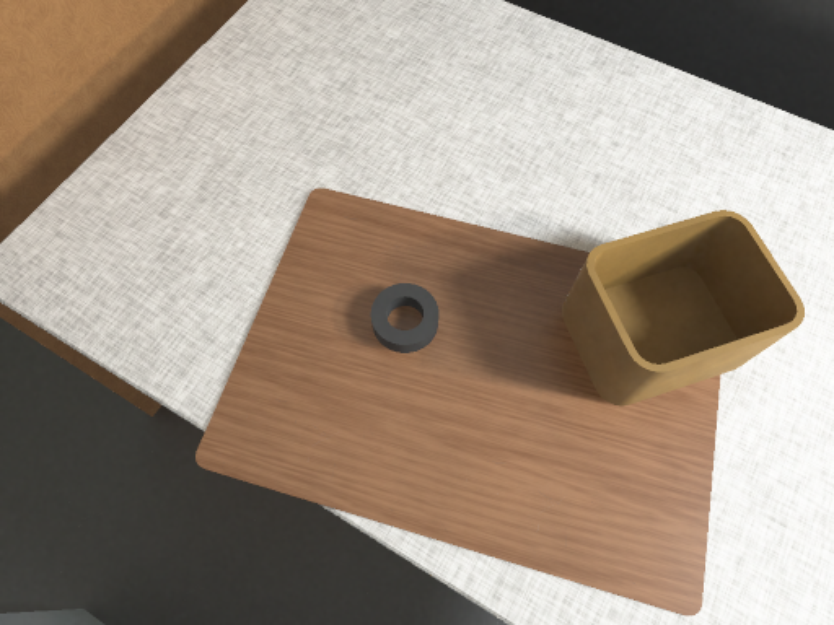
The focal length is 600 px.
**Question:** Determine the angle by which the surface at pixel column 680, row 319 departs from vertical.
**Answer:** 90°.

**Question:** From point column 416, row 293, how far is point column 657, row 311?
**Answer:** 215 millimeters.

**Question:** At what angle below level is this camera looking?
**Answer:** 65°.

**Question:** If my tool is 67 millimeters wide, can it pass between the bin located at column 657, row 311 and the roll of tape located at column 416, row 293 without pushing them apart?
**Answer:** Yes.

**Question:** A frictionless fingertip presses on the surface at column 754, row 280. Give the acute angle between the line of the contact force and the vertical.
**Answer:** 90°.

